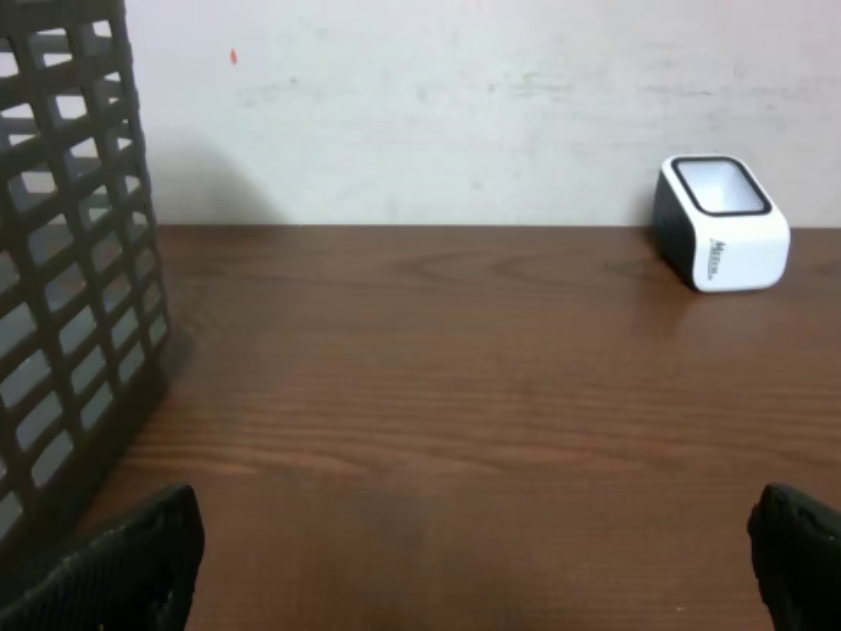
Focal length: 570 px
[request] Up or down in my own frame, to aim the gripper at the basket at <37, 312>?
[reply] Down
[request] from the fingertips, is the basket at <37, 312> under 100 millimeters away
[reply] No
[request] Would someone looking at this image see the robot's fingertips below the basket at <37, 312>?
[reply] Yes
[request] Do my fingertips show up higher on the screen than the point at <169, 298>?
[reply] No
